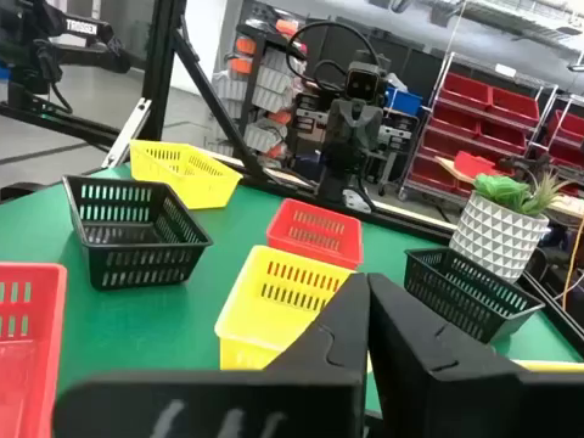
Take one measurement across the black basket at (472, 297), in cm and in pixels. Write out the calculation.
Real span ≈ 14.7 cm
Edge pixels: (408, 261), (520, 326)
Span in the image = √((520 − 408)² + (326 − 261)²) = 129 px
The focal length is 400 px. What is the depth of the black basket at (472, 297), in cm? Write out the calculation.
Depth = focal length × real span ÷ span in the image = 400 × 14.7 ÷ 129 = 45.6 cm
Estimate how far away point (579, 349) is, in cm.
49.9
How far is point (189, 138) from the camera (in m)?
3.625
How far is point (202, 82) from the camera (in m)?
0.679
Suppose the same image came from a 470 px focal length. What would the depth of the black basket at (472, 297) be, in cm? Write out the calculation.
Depth = focal length × real span ÷ span in the image = 470 × 14.7 ÷ 129 = 53.6 cm
